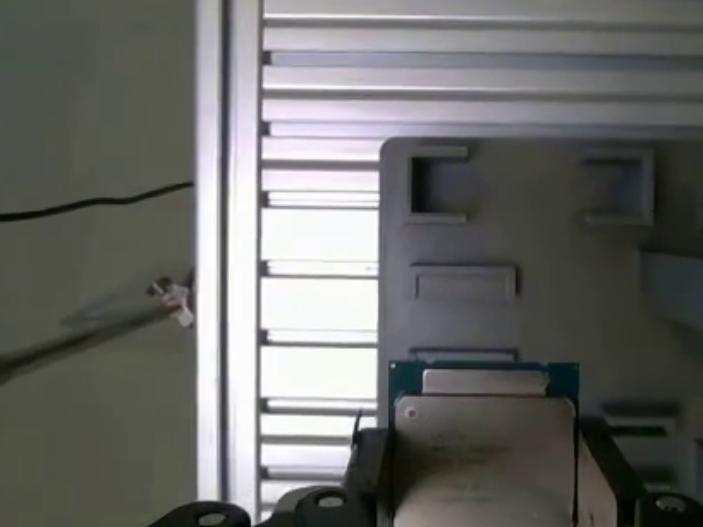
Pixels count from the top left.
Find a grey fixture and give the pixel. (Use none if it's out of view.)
(568, 258)
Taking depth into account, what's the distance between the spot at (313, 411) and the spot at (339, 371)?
approx 2.8 cm
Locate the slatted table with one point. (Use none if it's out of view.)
(243, 170)
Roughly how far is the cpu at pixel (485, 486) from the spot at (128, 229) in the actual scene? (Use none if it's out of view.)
122.7 cm
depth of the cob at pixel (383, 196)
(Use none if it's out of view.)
none
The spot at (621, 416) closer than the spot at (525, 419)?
no
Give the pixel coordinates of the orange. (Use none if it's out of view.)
none
